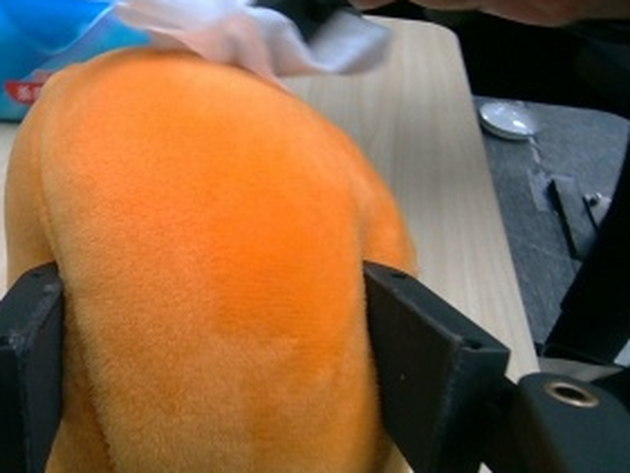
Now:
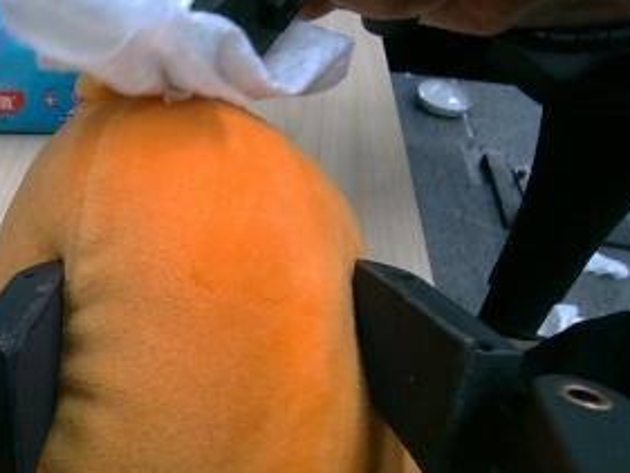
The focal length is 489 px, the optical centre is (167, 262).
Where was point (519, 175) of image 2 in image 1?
[590, 203]
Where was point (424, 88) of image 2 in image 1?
[488, 110]
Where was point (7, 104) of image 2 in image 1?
hidden
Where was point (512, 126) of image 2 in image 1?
[583, 152]
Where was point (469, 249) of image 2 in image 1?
[532, 278]
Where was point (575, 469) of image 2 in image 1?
on the gripper
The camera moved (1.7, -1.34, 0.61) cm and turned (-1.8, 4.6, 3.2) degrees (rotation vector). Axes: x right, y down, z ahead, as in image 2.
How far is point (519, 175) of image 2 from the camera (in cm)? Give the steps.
Match in image 1: (590, 203)
Lens distortion: small
Without the rotation = (590, 203) rotated by (1.8, -4.6, -3.2) degrees = (523, 170)
Parallax in y = 170 - 175 = -5 px, too small to triangulate
Depth by eye ≈ 127.5 cm
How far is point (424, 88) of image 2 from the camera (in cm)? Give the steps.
Match in image 1: (488, 110)
Lens distortion: small
Without the rotation = (488, 110) rotated by (1.8, -4.6, -3.2) degrees = (429, 84)
Parallax in x = 429 - 424 = 5 px, too small to triangulate
Depth by eye ≈ 149.2 cm
